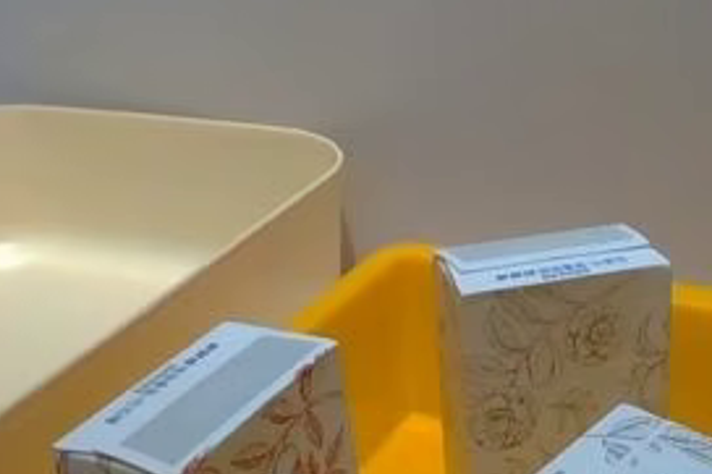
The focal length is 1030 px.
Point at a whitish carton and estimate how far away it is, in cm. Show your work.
Pixel: (551, 320)
Edge pixels: (443, 385), (663, 374)
Apparent size = √((663 − 443)² + (385 − 374)²) = 220 px
Actual size ≈ 6.3 cm
Depth = focal length × actual size / apparent size = 1030 × 6.3 / 220 = 29.5 cm
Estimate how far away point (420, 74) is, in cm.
44.1
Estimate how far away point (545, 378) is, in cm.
28.6
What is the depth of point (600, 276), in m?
0.277
